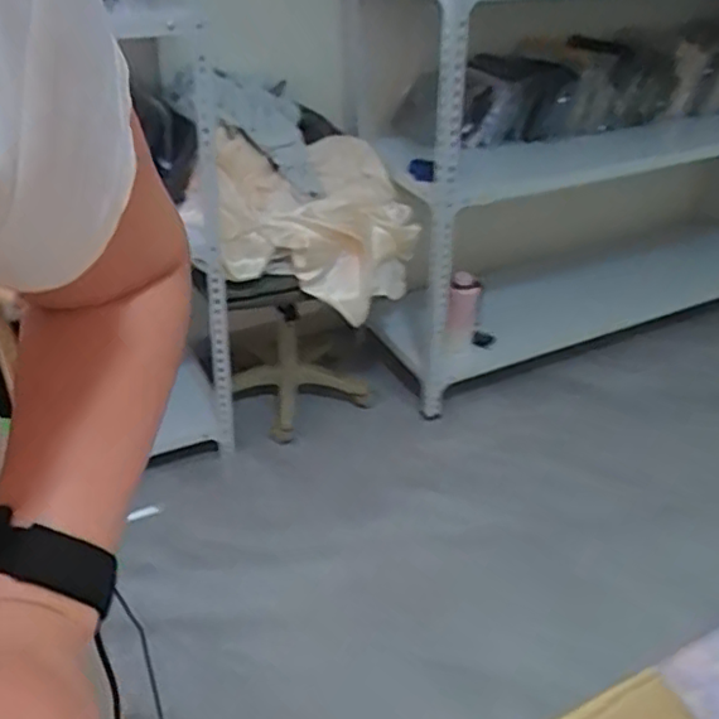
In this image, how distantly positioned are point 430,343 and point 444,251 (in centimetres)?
24.6

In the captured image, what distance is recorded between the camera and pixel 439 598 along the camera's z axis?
1.451 metres

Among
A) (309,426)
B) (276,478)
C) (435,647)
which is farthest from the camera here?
(309,426)

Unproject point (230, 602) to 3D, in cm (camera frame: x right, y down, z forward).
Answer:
(-24.8, 46.6, 135.1)

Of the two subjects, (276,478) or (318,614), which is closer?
(318,614)

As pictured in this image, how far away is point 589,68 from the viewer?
1.805 metres

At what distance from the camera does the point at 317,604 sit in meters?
1.359

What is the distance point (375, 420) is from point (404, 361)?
187mm

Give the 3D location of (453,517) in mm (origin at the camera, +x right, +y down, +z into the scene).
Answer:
(219, 369, 1641)

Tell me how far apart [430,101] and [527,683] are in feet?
3.934

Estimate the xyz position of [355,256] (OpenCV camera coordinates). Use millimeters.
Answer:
(-9, -218, 1496)

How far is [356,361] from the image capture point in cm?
199.6

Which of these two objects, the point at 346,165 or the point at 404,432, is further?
the point at 404,432

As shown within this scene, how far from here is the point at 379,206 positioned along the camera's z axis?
1.563m

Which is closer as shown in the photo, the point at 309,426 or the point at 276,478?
the point at 276,478

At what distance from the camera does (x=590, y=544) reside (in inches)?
63.66

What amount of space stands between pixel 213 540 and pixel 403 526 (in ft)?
1.410

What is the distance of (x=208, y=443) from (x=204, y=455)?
3.3cm

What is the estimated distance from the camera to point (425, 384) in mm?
1809

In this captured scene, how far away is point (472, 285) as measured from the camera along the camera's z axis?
172.0 centimetres

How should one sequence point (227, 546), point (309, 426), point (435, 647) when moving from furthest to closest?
point (309, 426) > point (227, 546) > point (435, 647)

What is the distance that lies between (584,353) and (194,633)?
142.9 centimetres

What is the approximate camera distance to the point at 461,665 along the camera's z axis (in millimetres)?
1294
